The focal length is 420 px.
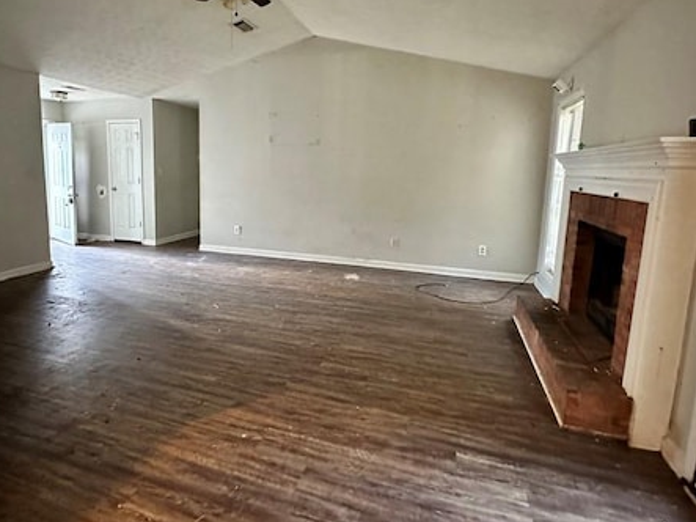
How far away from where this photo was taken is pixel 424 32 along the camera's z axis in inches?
164

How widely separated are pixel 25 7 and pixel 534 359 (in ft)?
16.7

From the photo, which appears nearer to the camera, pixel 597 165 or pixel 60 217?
pixel 597 165

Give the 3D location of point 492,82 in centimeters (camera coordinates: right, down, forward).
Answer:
(176, -224, 527)

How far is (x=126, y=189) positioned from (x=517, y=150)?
6156mm

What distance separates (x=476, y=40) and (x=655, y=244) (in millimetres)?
2791

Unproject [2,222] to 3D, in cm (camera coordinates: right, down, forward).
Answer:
(-412, -46, 462)

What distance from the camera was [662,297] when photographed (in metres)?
2.28

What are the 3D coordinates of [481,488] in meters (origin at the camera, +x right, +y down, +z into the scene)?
(0.58, 1.00, 2.07)

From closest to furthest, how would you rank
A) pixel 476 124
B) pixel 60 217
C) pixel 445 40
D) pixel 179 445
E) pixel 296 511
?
1. pixel 296 511
2. pixel 179 445
3. pixel 445 40
4. pixel 476 124
5. pixel 60 217

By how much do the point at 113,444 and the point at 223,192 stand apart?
192 inches

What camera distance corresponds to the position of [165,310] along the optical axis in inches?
158

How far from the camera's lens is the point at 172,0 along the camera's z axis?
12.3 ft

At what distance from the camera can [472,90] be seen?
5.34 meters

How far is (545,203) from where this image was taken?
531 cm

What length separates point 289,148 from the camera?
20.0 feet

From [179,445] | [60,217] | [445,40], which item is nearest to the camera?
[179,445]

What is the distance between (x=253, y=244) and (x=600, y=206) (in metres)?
4.76

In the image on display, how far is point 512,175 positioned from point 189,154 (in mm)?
5557

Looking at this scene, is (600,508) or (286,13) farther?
(286,13)

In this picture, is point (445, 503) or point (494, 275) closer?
point (445, 503)

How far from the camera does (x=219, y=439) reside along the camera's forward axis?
2246 mm

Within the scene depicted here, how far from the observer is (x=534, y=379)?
123 inches
